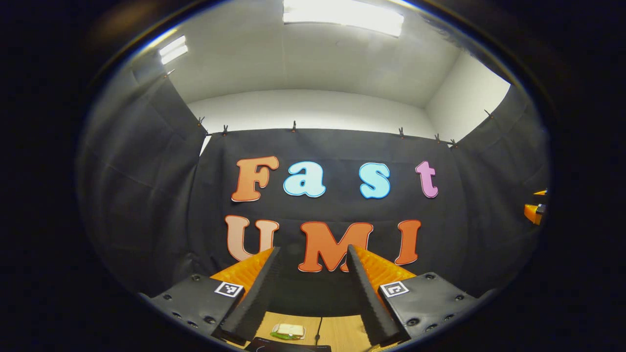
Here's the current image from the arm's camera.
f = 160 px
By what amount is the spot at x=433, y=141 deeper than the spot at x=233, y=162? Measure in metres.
around 0.145 m
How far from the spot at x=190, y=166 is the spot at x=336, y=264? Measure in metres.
around 0.964 m
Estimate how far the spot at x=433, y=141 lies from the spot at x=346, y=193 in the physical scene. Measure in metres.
around 0.951 m
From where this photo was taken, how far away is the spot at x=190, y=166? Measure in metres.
around 0.706 m
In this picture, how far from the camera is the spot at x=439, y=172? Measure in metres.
around 0.813 m
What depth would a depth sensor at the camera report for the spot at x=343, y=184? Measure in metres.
around 0.751 m
